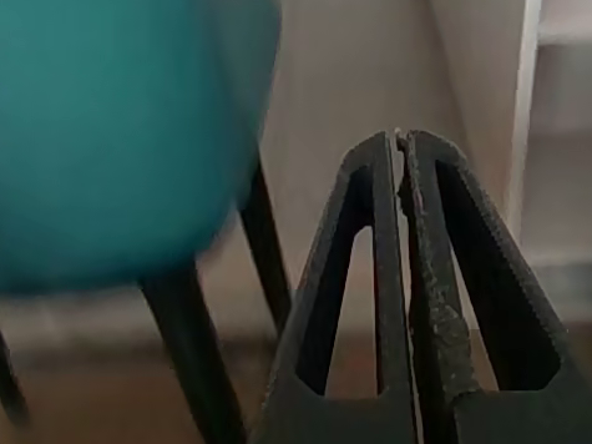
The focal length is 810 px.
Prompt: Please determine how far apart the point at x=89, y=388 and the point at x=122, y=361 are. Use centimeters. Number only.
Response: 6.0

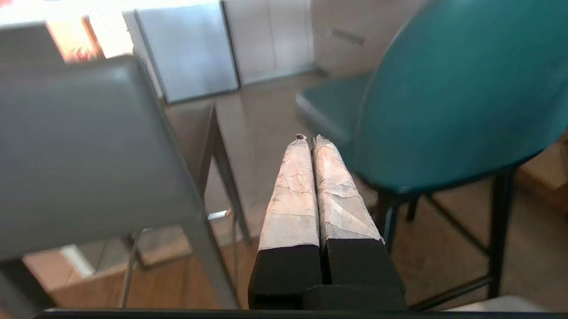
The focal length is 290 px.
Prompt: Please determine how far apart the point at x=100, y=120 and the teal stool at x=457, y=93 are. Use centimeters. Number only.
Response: 41.3

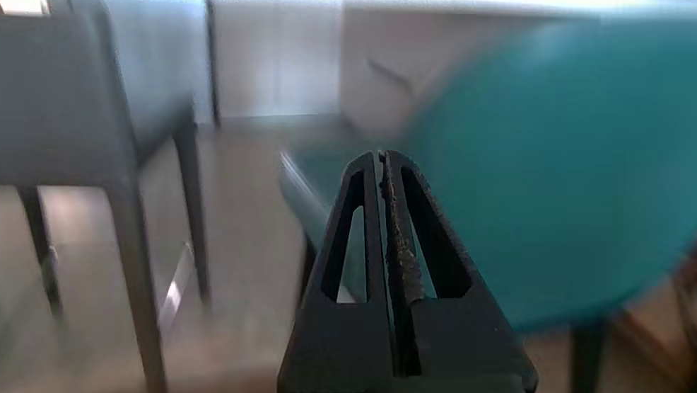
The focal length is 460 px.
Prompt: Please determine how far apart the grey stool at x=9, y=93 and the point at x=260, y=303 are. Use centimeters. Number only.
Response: 81.5

